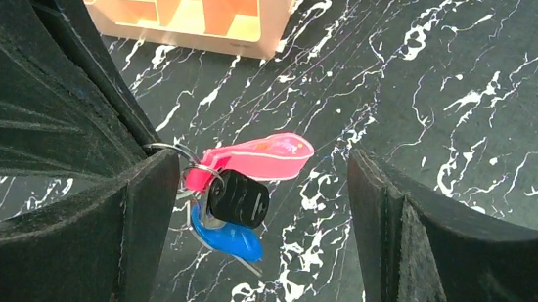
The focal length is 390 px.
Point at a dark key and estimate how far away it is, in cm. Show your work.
Location: (238, 200)
Endpoints: (230, 222), (246, 176)
Size in pixels = √((246 − 230)² + (222 − 176)²) = 49 px
Actual size ≈ 2.1 cm
Distance = focal length × actual size ÷ size in pixels = 390 × 2.1 ÷ 49 = 16.7 cm
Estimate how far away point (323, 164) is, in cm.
40.0
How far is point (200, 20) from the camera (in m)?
0.525
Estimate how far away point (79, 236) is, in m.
0.072
